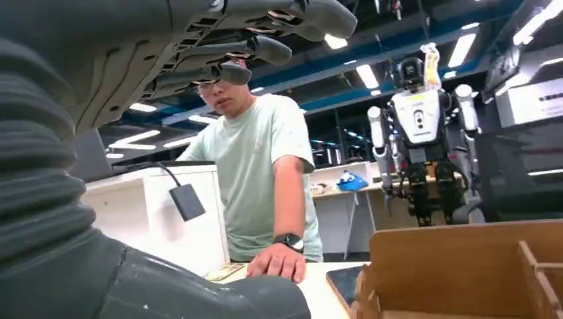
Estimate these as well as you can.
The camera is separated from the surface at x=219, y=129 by 0.965 m.
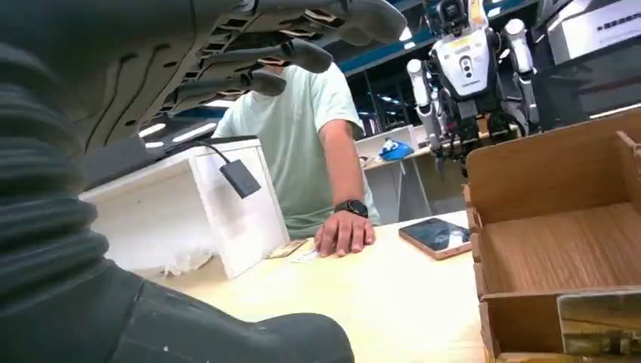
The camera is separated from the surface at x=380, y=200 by 2.439 m.
